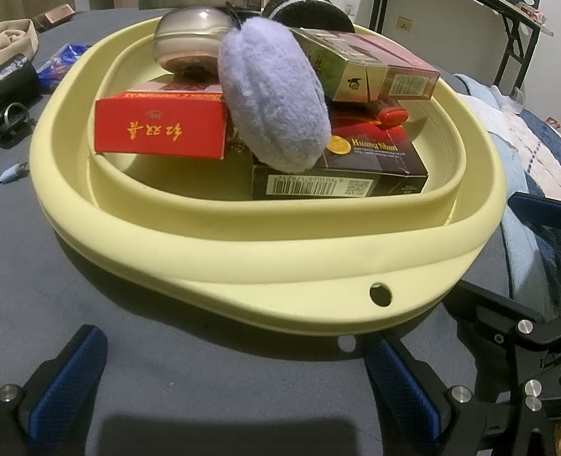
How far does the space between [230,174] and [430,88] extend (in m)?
0.117

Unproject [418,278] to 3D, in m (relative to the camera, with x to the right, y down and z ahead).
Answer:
(0.042, 0.015, 0.084)

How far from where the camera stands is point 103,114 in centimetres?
9.5

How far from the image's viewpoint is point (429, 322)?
121 millimetres

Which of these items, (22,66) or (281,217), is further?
(22,66)

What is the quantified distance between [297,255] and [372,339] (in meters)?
0.054

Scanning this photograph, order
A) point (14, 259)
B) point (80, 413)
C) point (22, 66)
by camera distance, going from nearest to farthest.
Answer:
point (80, 413) < point (14, 259) < point (22, 66)

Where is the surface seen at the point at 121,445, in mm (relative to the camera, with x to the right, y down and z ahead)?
(-52, 77, 73)

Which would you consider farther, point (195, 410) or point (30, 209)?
point (30, 209)

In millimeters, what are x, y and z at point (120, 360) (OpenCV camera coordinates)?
(-58, 50, 92)

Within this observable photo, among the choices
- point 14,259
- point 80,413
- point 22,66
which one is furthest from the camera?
point 22,66

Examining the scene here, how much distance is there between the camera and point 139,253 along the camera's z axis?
76 mm

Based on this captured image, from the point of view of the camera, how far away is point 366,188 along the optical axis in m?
0.126

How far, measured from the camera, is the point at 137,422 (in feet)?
0.263

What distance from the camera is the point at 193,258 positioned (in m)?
0.076

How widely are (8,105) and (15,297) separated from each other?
0.540ft

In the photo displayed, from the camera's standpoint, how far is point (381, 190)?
128mm

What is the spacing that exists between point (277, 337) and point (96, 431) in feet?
0.256

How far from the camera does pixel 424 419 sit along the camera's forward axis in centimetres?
6.7

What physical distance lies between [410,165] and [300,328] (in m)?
0.091

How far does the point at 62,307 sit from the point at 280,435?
10.1 cm

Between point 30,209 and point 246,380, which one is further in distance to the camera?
point 30,209

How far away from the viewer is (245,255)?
0.077 metres
